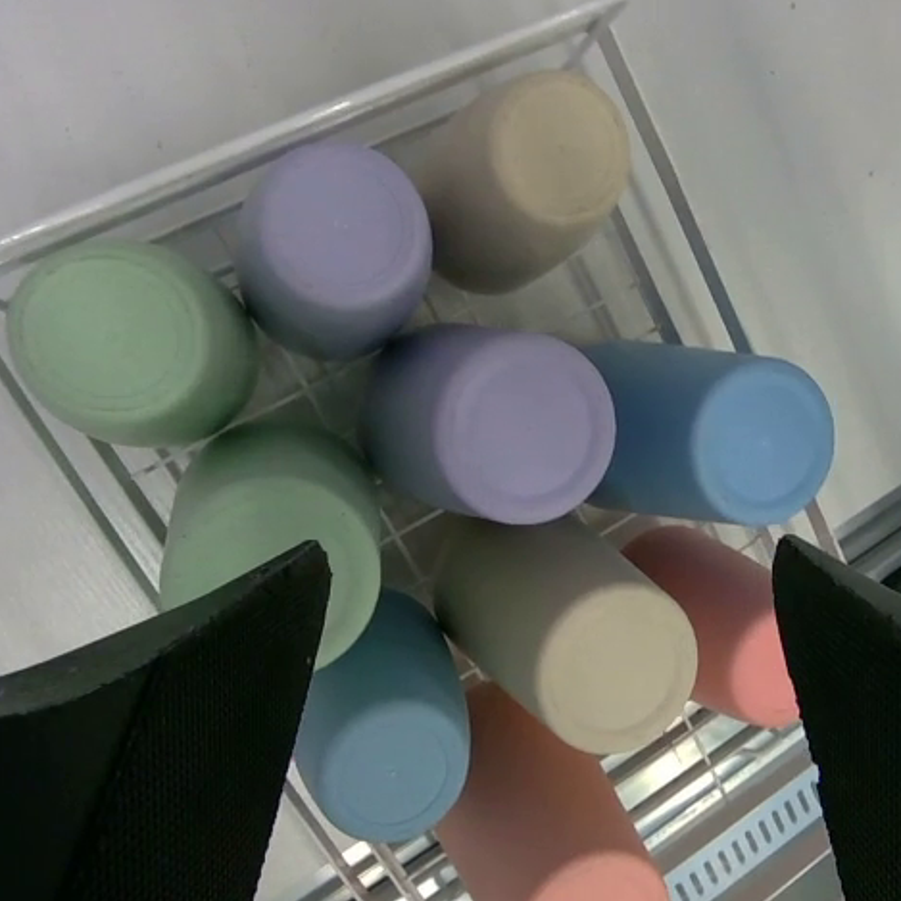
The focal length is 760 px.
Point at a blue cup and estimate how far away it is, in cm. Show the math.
Pixel: (381, 752)
Edge pixels: (324, 812), (450, 657)
Size in pixels = sqrt((450 - 324)^2 + (812 - 657)^2) = 200 px
Real size ≈ 7.2 cm
Depth = focal length * real size / size in pixels = 760 * 7.2 / 200 = 27.4 cm
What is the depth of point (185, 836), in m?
0.09
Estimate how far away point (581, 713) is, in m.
0.25
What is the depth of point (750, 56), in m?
0.44
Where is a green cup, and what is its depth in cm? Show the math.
Pixel: (129, 340)
Edge pixels: (131, 243), (131, 444)
Size in pixels = 444 - 243 = 201 px
Real size ≈ 6.1 cm
Depth = focal length * real size / size in pixels = 760 * 6.1 / 201 = 23.1 cm
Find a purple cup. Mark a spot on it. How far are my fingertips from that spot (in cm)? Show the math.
Where the fingertips would meet: at (543, 552), depth ≈ 14.9 cm
Purple cup: at (488, 421), depth ≈ 23.3 cm
Forward = object depth - fingertip depth = 23.3 - 14.9 = 8.4 cm
Right of the fingertips ≈ -1.8 cm
Down from the fingertips ≈ -3.0 cm
Straight-line distance = sqrt(forward^2 + right^2 + down^2) = sqrt(8.4^2 + (-1.8)^2 + (-3.0)^2) = 9.1 cm
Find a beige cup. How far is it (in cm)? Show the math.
Pixel: (556, 617)
Edge pixels: (504, 689), (620, 556)
Size in pixels = sqrt((620 - 504)^2 + (689 - 556)^2) = 176 px
Real size ≈ 6.3 cm
Depth = focal length * real size / size in pixels = 760 * 6.3 / 176 = 27.2 cm
